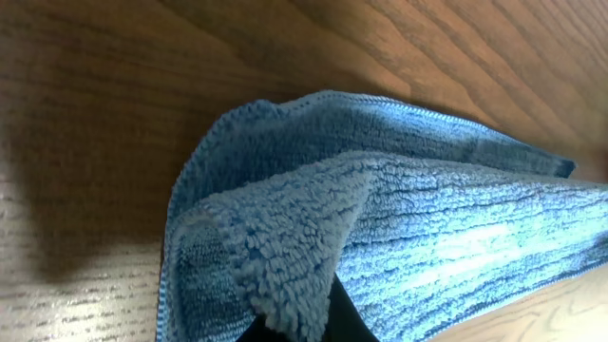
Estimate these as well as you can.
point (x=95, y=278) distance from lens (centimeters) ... 8.7
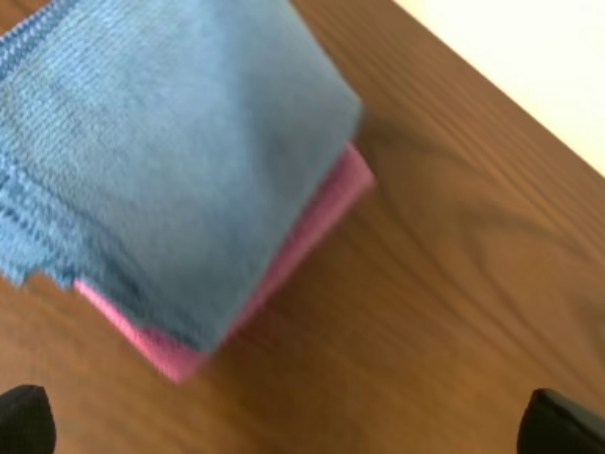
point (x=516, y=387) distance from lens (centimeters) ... 30.9
